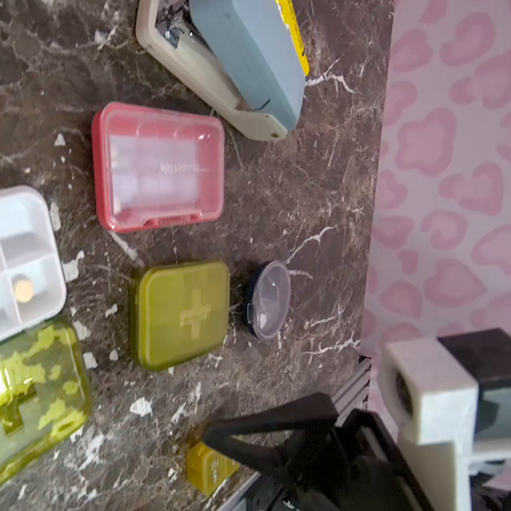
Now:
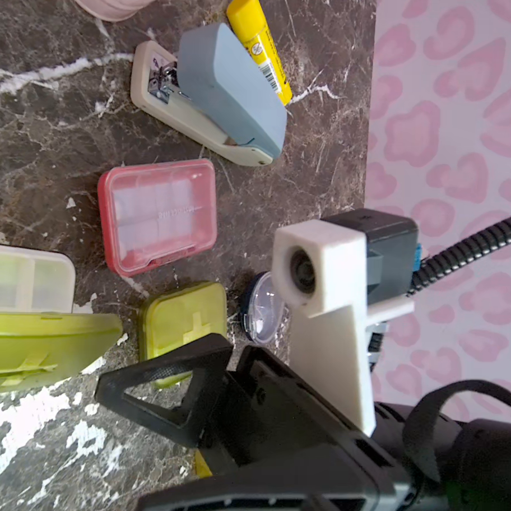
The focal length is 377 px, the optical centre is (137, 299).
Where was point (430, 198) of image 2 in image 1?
[442, 209]
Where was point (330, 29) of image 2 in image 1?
[349, 18]
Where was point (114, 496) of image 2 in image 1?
[92, 493]
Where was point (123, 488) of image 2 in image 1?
[102, 485]
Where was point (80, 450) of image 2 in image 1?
[55, 434]
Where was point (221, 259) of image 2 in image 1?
[225, 240]
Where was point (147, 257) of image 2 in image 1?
[143, 216]
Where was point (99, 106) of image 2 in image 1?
[99, 36]
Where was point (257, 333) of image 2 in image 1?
[260, 327]
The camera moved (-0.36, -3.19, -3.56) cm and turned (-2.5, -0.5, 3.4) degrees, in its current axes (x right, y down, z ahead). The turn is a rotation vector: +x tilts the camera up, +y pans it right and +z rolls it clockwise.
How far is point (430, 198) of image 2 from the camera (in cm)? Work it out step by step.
In image 1: (442, 209)
Lens distortion: small, but non-square pixels can throw off triangulation
Depth by eye ≈ 61.7 cm
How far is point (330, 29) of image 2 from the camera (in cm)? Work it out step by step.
In image 1: (349, 18)
Lens distortion: small, but non-square pixels can throw off triangulation
Depth by eye ≈ 45.4 cm
